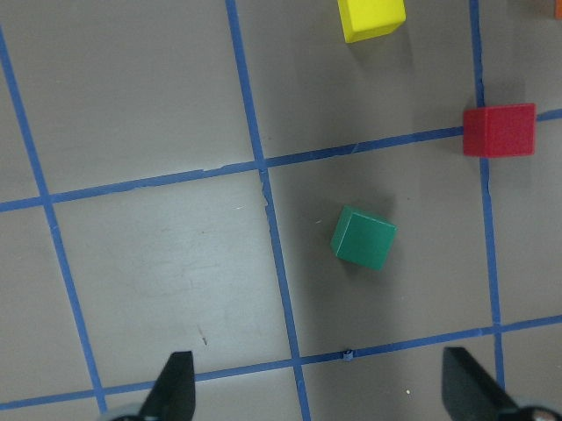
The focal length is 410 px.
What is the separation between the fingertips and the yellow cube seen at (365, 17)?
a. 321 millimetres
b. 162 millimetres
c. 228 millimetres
a.
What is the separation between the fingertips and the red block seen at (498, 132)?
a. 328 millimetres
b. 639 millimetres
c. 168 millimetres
a.
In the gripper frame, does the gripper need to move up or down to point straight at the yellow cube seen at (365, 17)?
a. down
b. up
b.
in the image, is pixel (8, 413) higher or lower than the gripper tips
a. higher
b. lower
b.
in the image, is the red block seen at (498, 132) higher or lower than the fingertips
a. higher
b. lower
a.
